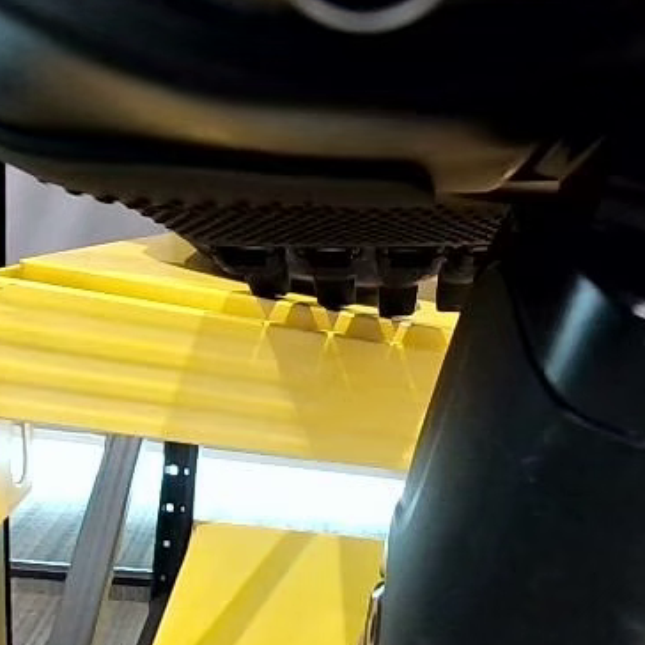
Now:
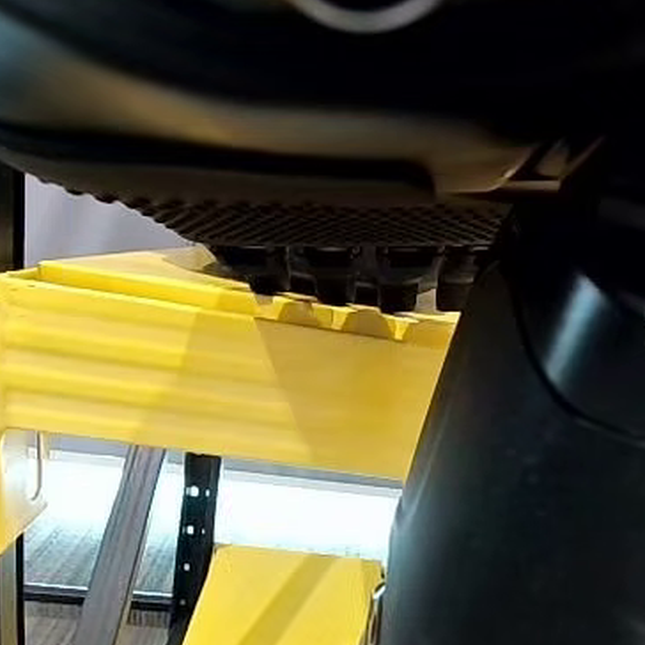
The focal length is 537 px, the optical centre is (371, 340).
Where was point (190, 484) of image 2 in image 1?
[169, 463]
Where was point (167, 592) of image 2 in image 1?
[147, 568]
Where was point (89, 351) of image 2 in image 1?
[73, 347]
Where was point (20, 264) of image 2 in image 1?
[2, 262]
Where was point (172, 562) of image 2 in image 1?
[152, 538]
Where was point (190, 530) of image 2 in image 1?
[170, 508]
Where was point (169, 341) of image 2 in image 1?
[149, 338]
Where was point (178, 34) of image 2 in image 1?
on the gripper
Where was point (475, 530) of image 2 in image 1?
on the gripper
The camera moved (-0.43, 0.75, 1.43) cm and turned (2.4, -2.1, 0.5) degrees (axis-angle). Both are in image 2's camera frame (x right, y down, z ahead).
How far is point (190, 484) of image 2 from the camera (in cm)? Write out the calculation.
Same point in image 1: (169, 463)
Lens distortion: small
Without the rotation = (169, 463) rotated by (-2.4, 2.1, -0.5) degrees = (190, 487)
Parallax in y = 487 - 484 = 3 px, too small to triangulate
Depth by eye: about 73.6 cm
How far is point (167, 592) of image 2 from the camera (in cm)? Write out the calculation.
Same point in image 1: (147, 568)
Lens distortion: small
Without the rotation = (147, 568) rotated by (-2.4, 2.1, -0.5) degrees = (168, 593)
Parallax in x = 168 - 167 = 1 px, too small to triangulate
Depth by eye: about 73.7 cm
